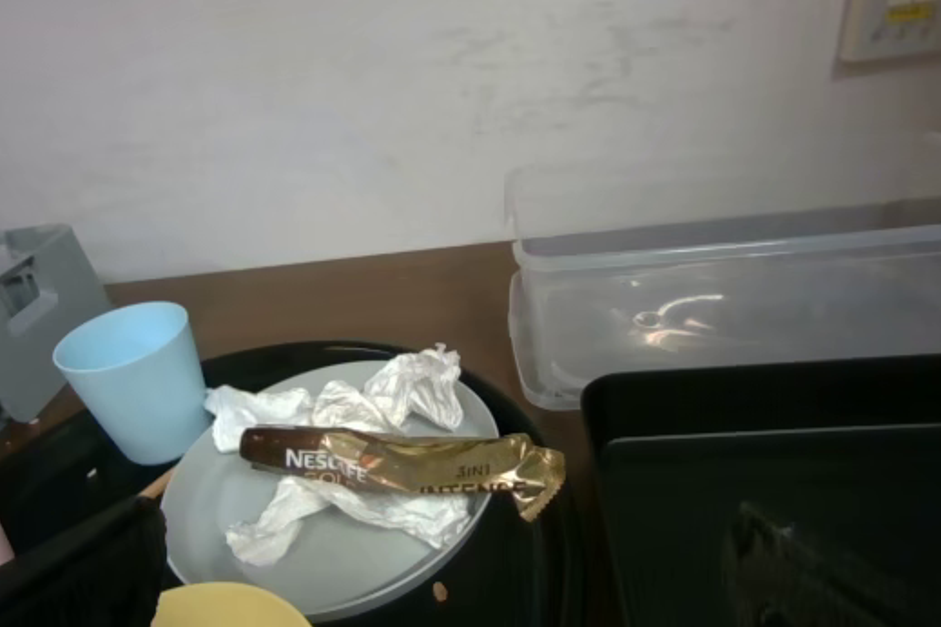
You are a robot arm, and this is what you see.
Query: Sideways move to line up with the tub at (773, 278), please. I need it in inches. Round it. Tell me briefly.
Result: 7 in right, approximately.
Query: Distance from the jaw tips to the tub at (773, 278) along the approach axis, in inches? Round it. Tell me briefly.
Result: I'd say 9 in.
